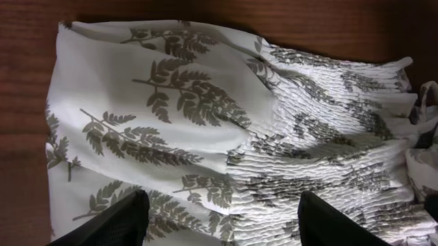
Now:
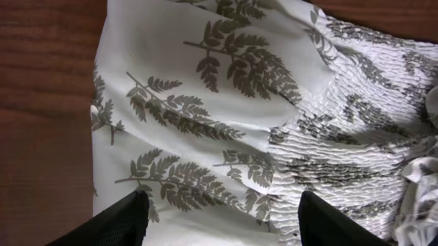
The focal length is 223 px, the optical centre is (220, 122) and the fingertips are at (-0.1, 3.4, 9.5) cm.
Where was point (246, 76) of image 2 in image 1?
[195, 107]
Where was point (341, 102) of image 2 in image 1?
[289, 121]
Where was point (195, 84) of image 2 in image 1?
[149, 116]
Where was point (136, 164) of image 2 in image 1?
[96, 198]
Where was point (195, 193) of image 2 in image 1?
[159, 221]
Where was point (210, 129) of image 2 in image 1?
[170, 156]
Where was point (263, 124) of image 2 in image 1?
[218, 147]
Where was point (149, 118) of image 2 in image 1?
[106, 151]
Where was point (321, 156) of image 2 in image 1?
[277, 172]
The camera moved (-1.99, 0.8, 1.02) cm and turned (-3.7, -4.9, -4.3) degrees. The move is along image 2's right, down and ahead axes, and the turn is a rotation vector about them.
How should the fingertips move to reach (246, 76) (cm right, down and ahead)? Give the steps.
Same point in image 1: (195, 107)
Lens distortion: small
Without the rotation = (195, 107) rotated by (3.7, 4.9, 4.3) degrees = (216, 91)
Shift in x = 216 - 246 = -30 px
Pixels from centre = 216 - 220 = -4 px
Depth = (focal length × move right - pixels from centre × move ahead) / shift = (223 × (-1.99) - (-4) × 1.02) / (-30) = (-443.77 - (-4.08)) / (-30) = -439.69 / (-30) = 14.7 cm
Right of the camera = (x - centre x) × depth / focal length = (246 - 220) × 14.7 / 223 = 1.7 cm
Down from the camera = (y - centre y) × depth / focal length = (76 - 122) × 14.7 / 223 = -3.0 cm
Offset = (right, down, depth) - fingertips = (1.7, -3.0, 14.7) - (-0.1, 3.4, 9.5) = (1.8, -6.4, 5.2) cm
Between the fingers? no
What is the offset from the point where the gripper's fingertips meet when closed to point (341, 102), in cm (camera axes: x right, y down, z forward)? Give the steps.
Same point in image 1: (289, 121)
Lens distortion: small
Without the rotation = (289, 121) rotated by (3.7, 4.9, 4.3) degrees = (311, 112)
Shift in x = 311 - 341 = -30 px
Pixels from centre = 311 - 220 = 91 px
Depth = (focal length × move right - pixels from centre × move ahead) / shift = (223 × (-1.99) - 91 × 1.02) / (-30) = (-443.77 - 92.82) / (-30) = -536.59 / (-30) = 17.9 cm
Right of the camera = (x - centre x) × depth / focal length = (341 - 220) × 17.9 / 223 = 9.7 cm
Down from the camera = (y - centre y) × depth / focal length = (102 - 122) × 17.9 / 223 = -1.6 cm
Offset = (right, down, depth) - fingertips = (9.7, -1.6, 17.9) - (-0.1, 3.4, 9.5) = (9.8, -5.0, 8.4) cm
Between the fingers? no
